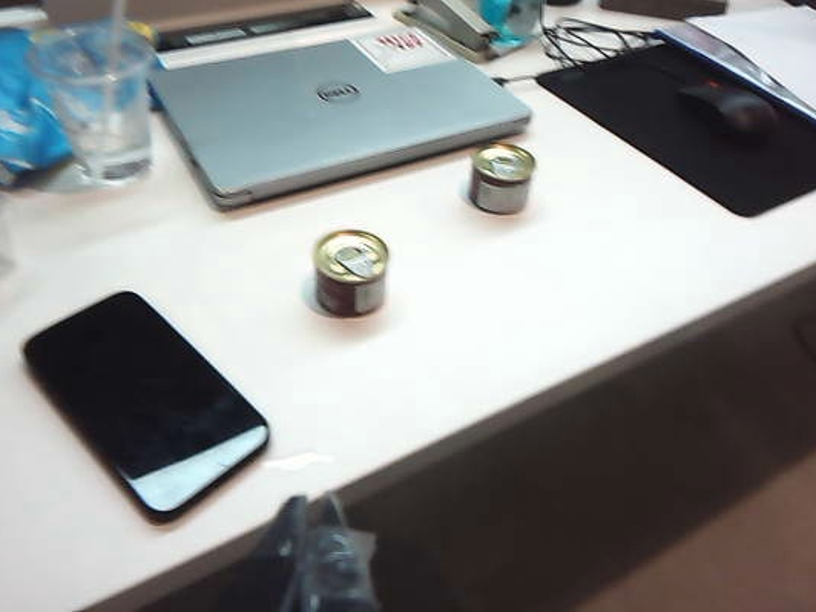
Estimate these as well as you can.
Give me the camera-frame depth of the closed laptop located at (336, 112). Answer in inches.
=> It's about 26.2 inches away.
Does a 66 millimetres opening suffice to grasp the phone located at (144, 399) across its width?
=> No.
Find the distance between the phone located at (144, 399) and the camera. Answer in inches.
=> Roughly 16.5 inches from the viewpoint.
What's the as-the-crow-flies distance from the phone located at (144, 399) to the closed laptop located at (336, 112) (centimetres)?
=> Around 34.4 centimetres, point to point.
